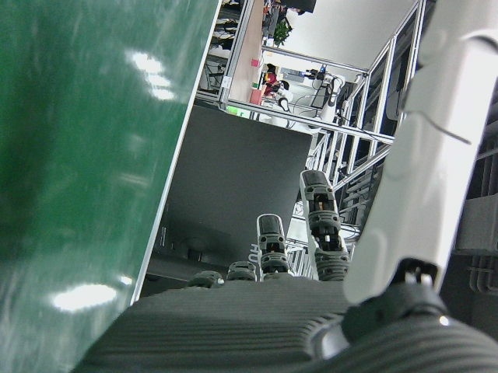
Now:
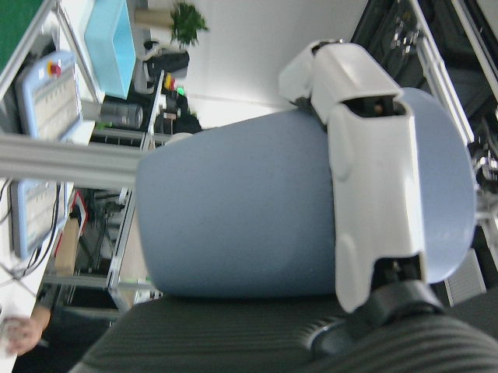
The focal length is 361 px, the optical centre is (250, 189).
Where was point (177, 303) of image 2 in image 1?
on the gripper
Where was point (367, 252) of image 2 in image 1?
moved
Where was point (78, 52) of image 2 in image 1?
out of view
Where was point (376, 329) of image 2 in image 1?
on the gripper
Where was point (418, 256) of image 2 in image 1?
on the gripper
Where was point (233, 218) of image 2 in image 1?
out of view
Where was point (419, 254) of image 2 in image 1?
on the gripper
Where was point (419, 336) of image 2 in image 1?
on the gripper
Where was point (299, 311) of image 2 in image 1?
on the gripper
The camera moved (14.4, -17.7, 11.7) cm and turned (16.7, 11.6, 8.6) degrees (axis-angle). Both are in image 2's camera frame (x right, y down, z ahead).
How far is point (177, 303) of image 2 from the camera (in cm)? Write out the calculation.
Same point in image 1: it moves with the camera, so can't triangulate
Depth ~ 10.8 cm
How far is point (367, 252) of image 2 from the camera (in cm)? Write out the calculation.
Same point in image 1: it moved, so can't triangulate
Depth ~ 8.0 cm
